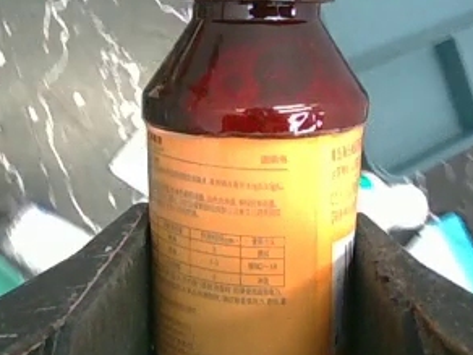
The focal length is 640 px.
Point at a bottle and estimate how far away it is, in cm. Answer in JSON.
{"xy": [255, 112], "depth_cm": 10.9}
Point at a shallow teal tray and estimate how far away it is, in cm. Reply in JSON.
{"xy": [441, 17], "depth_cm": 48.5}
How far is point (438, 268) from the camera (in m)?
0.444
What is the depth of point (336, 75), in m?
0.119
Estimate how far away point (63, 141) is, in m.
0.360
